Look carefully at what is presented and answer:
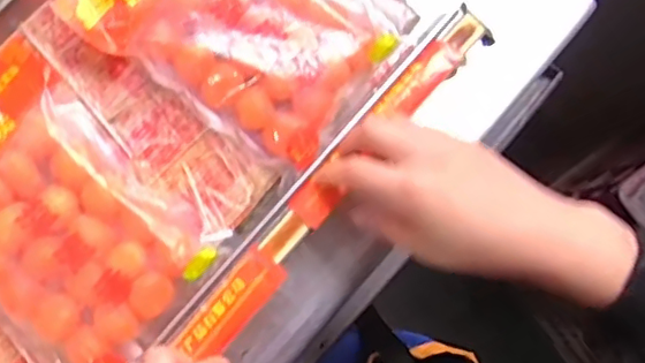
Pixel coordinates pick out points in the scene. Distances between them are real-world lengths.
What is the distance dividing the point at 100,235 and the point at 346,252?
0.165 m

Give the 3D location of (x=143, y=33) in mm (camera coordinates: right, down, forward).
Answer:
(-117, -96, 421)

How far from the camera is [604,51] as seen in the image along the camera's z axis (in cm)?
143.5

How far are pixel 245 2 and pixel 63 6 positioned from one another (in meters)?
0.118

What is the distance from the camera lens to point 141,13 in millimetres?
421

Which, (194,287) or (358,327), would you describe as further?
(358,327)

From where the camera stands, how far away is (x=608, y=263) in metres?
0.361

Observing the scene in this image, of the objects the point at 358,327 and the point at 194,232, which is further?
the point at 358,327

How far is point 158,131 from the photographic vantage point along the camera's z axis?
1.428 ft

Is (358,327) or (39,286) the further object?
(358,327)

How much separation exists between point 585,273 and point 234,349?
21.3 cm

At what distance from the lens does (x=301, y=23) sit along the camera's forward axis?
0.433m

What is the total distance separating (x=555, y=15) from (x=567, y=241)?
235mm

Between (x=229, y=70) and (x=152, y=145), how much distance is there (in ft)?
0.234

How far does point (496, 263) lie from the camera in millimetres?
371

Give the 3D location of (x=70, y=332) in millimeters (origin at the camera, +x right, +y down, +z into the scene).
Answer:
(-152, 91, 390)

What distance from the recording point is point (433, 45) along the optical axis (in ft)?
1.516

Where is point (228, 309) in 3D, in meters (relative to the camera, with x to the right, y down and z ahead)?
(-0.059, 0.079, 0.411)

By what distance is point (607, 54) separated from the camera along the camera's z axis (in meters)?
1.437

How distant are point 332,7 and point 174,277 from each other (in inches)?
8.02

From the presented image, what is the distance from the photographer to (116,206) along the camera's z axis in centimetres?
40.3
